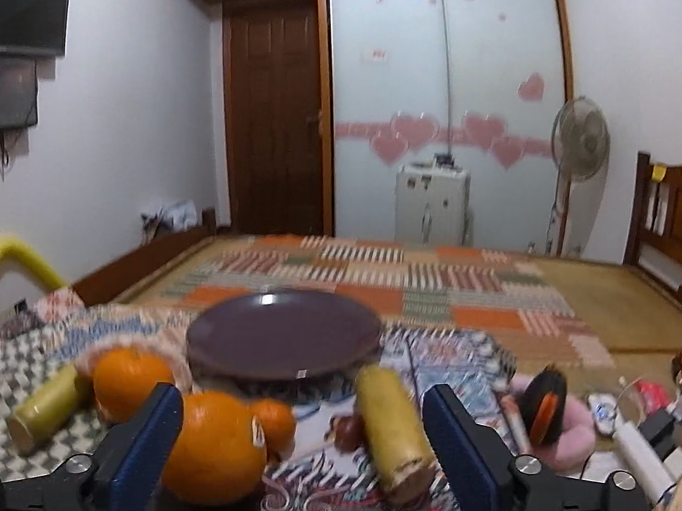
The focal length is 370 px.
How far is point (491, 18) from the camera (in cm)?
150.8
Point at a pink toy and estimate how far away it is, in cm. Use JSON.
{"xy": [574, 446], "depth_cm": 36.1}
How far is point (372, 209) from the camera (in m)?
2.182
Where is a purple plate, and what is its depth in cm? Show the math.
Position in the image: (276, 335)
Edges: (187, 335), (380, 335)
Span in the image = 380 - 187 = 193 px
Physical span ~ 18.9 cm
Distance from the camera = focal length * physical span / span in the image = 370 * 18.9 / 193 = 36.2 cm
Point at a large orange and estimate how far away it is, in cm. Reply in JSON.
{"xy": [216, 462], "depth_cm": 17.0}
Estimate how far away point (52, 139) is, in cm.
123.8
